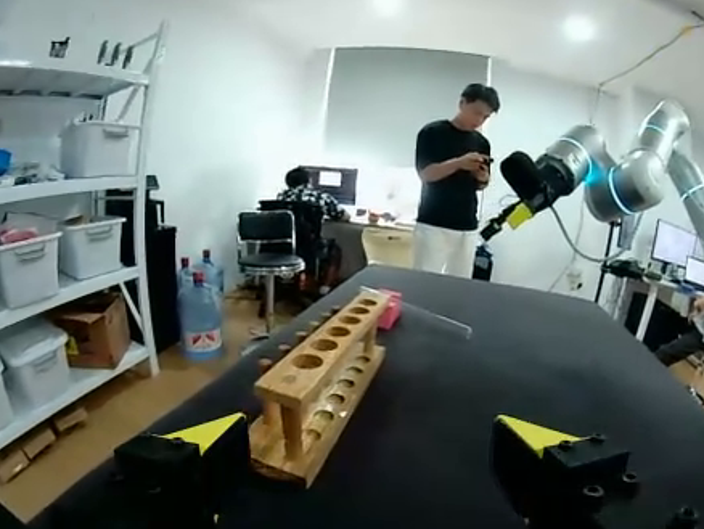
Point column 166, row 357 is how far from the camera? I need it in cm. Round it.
Maybe 168 cm.

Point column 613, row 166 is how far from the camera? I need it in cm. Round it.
Maybe 50 cm.

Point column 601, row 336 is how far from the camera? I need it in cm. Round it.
Maybe 56 cm.

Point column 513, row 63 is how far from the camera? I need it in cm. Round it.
Maybe 232 cm.

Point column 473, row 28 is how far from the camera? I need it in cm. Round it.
Maybe 202 cm.

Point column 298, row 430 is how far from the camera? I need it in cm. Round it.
Maybe 22 cm.

